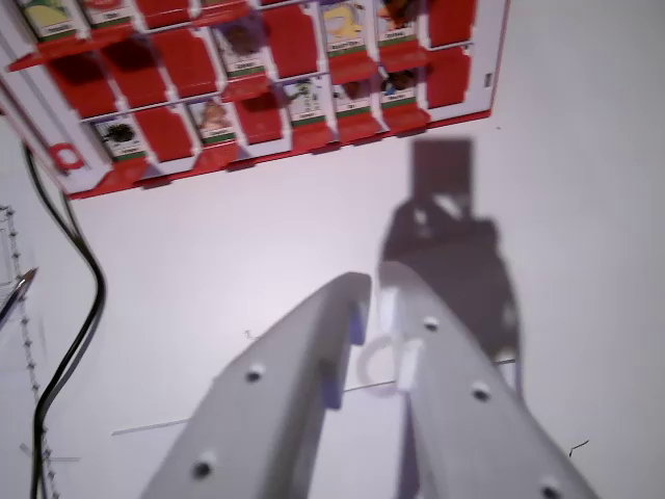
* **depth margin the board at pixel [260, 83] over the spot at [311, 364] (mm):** 154
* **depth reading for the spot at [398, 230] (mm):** 266
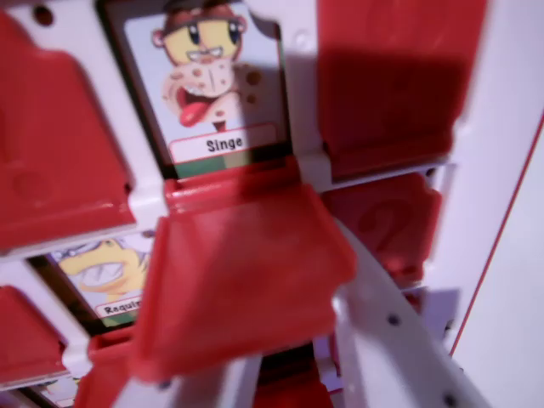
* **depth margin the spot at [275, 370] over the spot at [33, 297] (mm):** 35
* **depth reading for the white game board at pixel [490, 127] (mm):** 58
